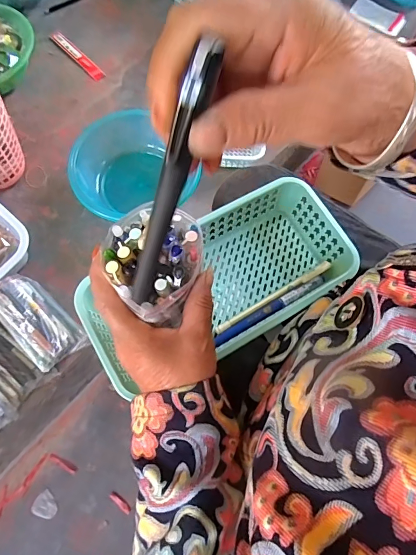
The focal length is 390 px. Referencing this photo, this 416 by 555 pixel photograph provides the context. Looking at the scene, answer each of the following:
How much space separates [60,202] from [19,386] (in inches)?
13.41

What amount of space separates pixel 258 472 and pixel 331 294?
0.181m

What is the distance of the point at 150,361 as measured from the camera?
27.6 centimetres

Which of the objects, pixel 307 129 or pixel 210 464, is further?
pixel 210 464

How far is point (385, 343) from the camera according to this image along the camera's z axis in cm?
20.6

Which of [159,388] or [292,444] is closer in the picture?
[292,444]

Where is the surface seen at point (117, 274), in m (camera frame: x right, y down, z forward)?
(-0.062, -0.002, 0.264)

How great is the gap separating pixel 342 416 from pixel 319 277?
0.245 meters

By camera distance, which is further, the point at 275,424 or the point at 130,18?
the point at 130,18

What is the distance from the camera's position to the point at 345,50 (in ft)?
0.503

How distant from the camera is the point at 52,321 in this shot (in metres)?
0.620

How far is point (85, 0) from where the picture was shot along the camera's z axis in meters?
0.938

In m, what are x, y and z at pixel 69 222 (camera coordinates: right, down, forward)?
(-0.261, -0.104, 0.732)

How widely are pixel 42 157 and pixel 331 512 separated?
794 millimetres

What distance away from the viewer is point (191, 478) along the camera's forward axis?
10.52 inches

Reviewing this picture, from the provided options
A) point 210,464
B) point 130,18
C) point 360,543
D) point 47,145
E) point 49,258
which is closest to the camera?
point 360,543

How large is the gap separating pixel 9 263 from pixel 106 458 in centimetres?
41.8

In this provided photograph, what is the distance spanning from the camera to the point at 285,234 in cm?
44.6

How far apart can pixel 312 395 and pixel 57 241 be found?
0.622 m

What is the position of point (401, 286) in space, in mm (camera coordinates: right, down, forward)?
(104, 5, 209)

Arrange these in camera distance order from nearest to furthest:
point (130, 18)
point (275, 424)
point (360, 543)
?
point (360, 543)
point (275, 424)
point (130, 18)

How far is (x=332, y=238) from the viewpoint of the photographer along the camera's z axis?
16.12 inches

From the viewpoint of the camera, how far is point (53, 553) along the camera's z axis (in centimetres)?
70.0
